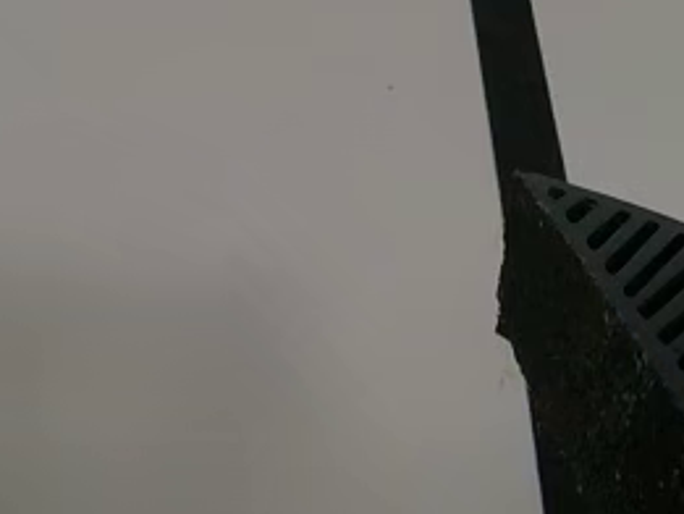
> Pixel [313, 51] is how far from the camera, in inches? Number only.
15.9
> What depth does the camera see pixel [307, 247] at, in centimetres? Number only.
34.5
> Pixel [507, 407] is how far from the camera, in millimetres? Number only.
317
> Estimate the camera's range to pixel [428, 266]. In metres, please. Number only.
0.346
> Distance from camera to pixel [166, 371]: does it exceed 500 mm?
No
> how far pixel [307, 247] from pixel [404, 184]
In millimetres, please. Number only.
45
